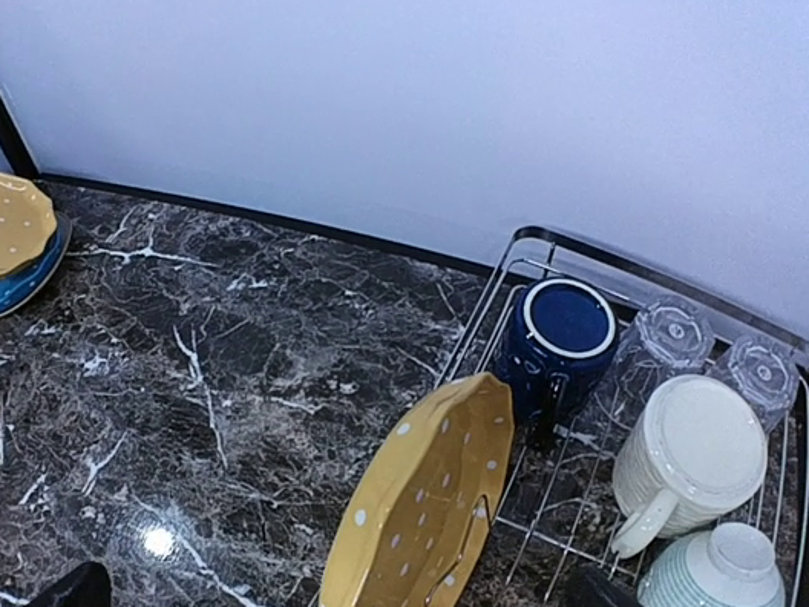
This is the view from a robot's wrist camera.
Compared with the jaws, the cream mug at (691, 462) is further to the right in the image.
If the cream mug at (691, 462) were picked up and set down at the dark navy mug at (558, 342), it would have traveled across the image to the left.
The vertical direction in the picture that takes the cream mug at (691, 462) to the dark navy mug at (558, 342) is up.
